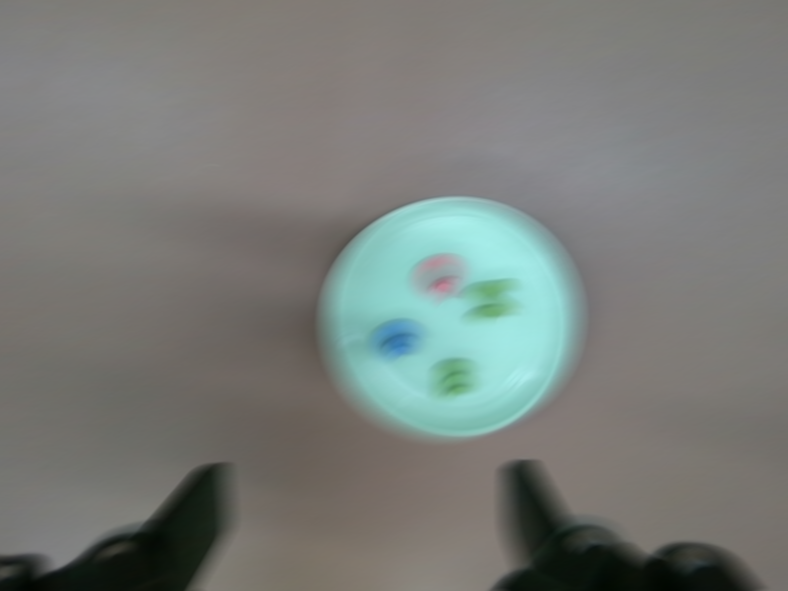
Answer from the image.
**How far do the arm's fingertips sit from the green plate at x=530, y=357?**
~10.5 inches

